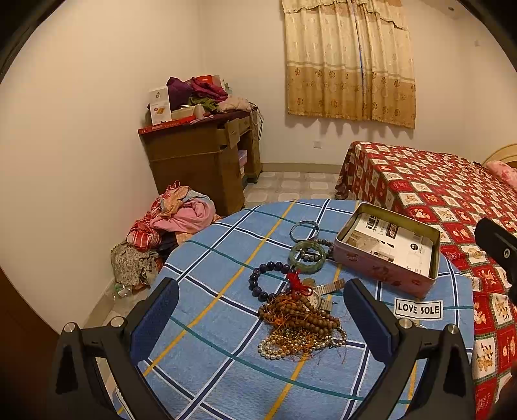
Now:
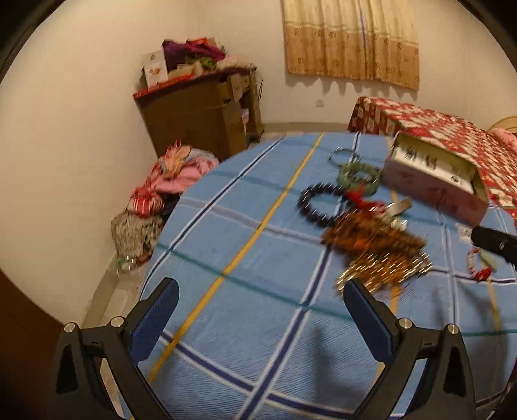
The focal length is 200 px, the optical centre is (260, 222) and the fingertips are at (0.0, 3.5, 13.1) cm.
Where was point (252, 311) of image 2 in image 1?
[200, 354]
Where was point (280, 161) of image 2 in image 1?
[249, 232]
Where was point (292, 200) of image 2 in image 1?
[247, 275]
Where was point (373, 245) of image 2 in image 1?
[287, 323]
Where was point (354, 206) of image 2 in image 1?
[290, 287]
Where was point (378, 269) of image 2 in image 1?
[290, 341]
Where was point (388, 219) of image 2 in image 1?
[314, 300]
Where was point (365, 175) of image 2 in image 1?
[315, 252]
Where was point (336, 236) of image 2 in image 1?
[267, 311]
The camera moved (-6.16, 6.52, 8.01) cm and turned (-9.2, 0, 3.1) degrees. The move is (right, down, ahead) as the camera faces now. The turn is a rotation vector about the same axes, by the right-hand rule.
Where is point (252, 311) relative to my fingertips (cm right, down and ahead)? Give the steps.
Same point in image 1: (200, 354)
Lens distortion: too large to triangulate
Estimated depth ≈ 14.8 cm
Right of the camera ≈ -0.6 cm
Down from the camera ≈ 7.1 cm
From the fingertips = (right, down, depth) - fingertips = (-0.6, 7.1, 14.8) - (0.0, 3.5, 13.1) = (-0.6, 3.6, 1.7) cm
Would the fingertips close on that exact spot? no
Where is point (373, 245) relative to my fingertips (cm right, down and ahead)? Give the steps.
Same point in image 1: (287, 323)
Lens distortion: too large to triangulate
Estimated depth ≈ 16.3 cm
Right of the camera ≈ 10.5 cm
Down from the camera ≈ 2.1 cm
From the fingertips = (right, down, depth) - fingertips = (10.5, 2.1, 16.3) - (0.0, 3.5, 13.1) = (10.5, -1.4, 3.2) cm
Would the fingertips close on that exact spot? no
